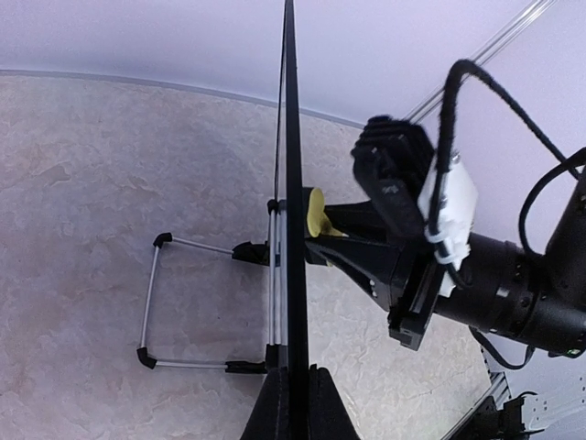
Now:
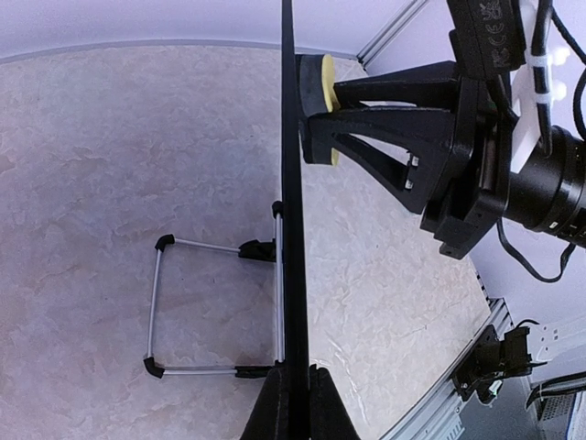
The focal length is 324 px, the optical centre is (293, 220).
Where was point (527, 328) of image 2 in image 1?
[522, 399]
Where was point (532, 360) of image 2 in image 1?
[525, 429]
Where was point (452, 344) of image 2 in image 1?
[454, 410]
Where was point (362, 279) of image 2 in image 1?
[378, 340]
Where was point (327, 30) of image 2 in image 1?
[365, 105]
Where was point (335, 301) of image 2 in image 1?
[353, 358]
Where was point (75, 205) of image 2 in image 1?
[125, 230]
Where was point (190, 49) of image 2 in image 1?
[243, 105]
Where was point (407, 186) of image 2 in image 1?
moved
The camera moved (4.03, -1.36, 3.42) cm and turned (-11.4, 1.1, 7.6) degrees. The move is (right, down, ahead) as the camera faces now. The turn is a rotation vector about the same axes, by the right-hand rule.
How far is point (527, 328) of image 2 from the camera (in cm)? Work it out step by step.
Same point in image 1: (522, 399)
Lens distortion: too large to triangulate
Depth ≈ 45.8 cm
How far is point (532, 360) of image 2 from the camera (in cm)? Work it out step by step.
Same point in image 1: (525, 429)
Lens distortion: too large to triangulate
Depth ≈ 41.8 cm
